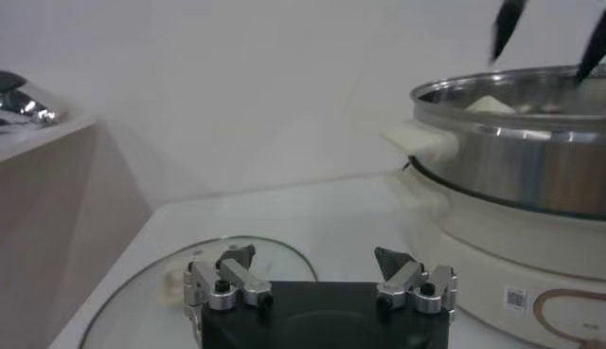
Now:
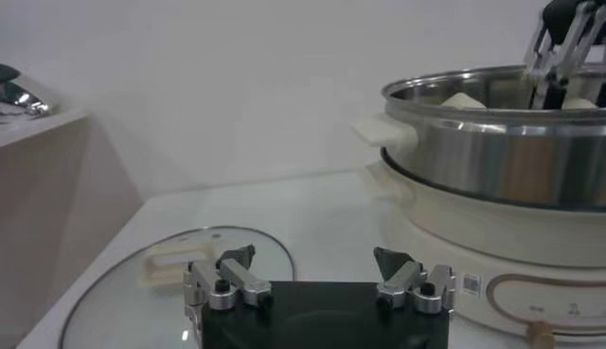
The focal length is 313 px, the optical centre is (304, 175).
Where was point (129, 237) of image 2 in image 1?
[141, 248]
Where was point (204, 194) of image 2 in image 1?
[215, 202]
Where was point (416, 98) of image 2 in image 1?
[443, 101]
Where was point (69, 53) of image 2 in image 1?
[76, 59]
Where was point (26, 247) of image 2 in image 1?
[33, 257]
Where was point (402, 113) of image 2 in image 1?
[436, 118]
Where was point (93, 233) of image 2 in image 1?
[101, 243]
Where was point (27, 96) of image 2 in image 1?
[33, 104]
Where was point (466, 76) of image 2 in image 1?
[493, 77]
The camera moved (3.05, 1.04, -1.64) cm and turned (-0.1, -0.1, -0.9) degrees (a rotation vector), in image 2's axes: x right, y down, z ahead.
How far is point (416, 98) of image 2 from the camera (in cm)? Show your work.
Same point in image 1: (443, 101)
Lens distortion: small
Corrected for the turn = (443, 101) rotated by (0.1, 0.1, 0.9) degrees = (445, 103)
Disparity in x = 445 - 416 = 29 px
Pixels from centre = 445 - 304 = 141 px
Depth = (focal length * move right - pixels from centre * move ahead) / disparity = (313 * 3.05 - 141 * (-1.64)) / 29 = (954.65 - (-231.24)) / 29 = 1185.89 / 29 = 40.9 cm
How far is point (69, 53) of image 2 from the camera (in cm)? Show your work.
Same point in image 1: (76, 59)
Lens distortion: small
Corrected for the turn = (76, 59) rotated by (0.1, 0.1, 0.9) degrees = (79, 55)
Disparity in x = 79 - 69 = 10 px
Pixels from centre = 79 - 304 = -225 px
Depth = (focal length * move right - pixels from centre * move ahead) / disparity = (313 * 3.05 - (-225) * (-1.64)) / 10 = (954.65 - 369) / 10 = 585.65 / 10 = 58.6 cm
